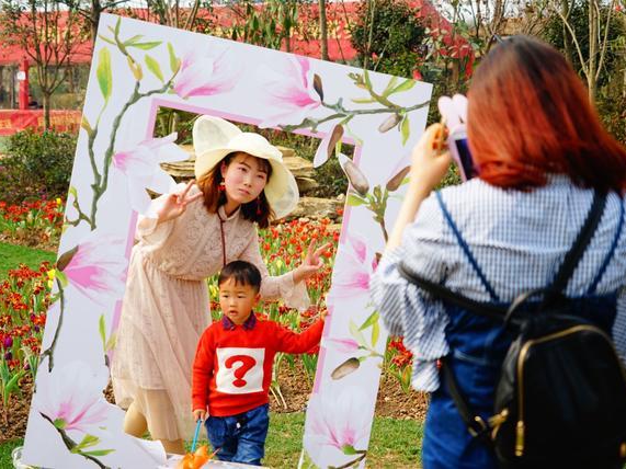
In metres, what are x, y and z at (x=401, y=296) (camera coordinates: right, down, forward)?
(0.18, 0.12, 1.89)

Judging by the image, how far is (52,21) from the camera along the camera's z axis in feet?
50.1

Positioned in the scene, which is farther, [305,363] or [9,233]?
[9,233]

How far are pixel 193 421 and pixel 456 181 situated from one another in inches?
231

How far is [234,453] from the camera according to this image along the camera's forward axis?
322 cm

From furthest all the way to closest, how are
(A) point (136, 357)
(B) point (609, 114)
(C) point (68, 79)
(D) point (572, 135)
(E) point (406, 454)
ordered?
(C) point (68, 79), (B) point (609, 114), (E) point (406, 454), (A) point (136, 357), (D) point (572, 135)

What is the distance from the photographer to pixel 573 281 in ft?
5.91

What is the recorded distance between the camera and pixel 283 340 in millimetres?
3178

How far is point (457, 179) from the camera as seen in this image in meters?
8.77

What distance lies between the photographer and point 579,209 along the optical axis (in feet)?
5.91

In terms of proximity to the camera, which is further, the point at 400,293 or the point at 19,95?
the point at 19,95

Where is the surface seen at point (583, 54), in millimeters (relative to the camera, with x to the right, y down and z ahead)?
(4381, -2918, 15165)

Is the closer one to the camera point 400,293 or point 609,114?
point 400,293

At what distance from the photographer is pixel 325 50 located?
8.88 m

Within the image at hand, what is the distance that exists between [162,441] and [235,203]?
872mm

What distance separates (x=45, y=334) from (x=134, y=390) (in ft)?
1.35

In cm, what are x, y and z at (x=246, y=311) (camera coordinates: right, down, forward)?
(-22, 26, 315)

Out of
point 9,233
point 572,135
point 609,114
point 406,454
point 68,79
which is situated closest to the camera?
point 572,135

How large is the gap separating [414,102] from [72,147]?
7.69 metres

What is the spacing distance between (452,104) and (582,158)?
16.8 inches

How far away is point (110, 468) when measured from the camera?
10.2 feet

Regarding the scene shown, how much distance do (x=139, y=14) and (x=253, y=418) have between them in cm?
1463

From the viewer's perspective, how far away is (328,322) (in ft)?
10.2
